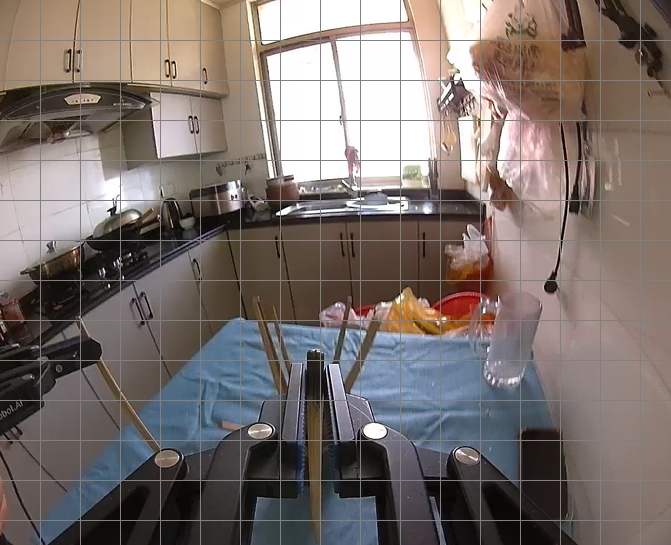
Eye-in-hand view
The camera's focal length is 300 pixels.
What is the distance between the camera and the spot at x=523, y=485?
25 centimeters.
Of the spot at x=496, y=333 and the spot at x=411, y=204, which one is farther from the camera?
The spot at x=411, y=204.
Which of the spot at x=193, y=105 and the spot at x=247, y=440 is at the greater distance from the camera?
The spot at x=193, y=105.
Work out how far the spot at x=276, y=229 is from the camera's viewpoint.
161 centimeters.
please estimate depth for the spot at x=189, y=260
137 centimeters.
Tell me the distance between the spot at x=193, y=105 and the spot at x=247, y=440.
213 centimeters.
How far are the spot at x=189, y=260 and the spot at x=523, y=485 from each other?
153 centimeters.
